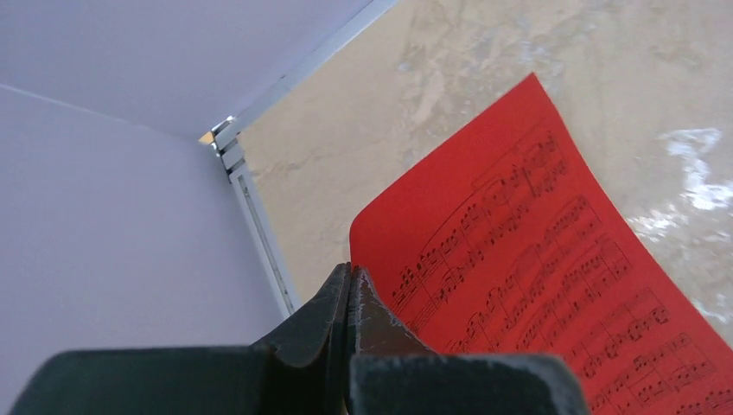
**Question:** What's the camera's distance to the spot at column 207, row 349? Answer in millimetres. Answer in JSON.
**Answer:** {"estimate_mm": 34}

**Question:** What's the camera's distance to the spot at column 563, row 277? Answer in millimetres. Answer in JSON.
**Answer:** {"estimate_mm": 258}

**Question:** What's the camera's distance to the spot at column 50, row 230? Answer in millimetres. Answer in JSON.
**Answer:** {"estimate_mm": 283}

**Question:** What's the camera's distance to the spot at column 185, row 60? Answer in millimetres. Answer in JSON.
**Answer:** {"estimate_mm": 366}

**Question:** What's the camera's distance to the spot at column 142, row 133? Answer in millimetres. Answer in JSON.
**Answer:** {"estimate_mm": 412}

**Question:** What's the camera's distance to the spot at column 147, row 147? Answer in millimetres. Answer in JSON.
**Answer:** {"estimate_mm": 408}

